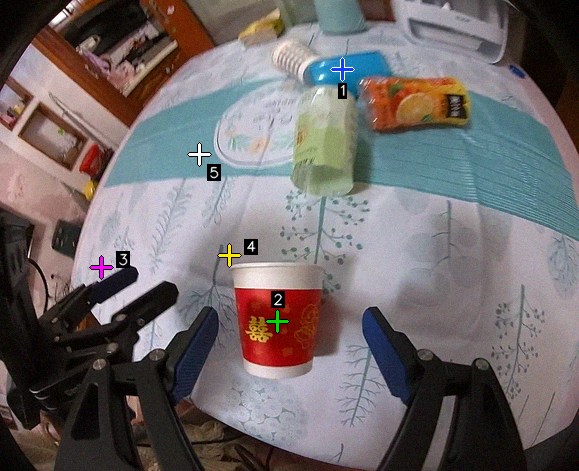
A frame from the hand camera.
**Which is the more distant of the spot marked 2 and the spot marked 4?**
the spot marked 4

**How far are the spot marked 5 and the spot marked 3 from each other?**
0.290 m

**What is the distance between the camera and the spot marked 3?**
0.313 m

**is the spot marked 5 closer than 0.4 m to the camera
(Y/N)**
Y

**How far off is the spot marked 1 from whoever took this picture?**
0.197 m

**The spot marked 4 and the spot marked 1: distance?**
0.261 m

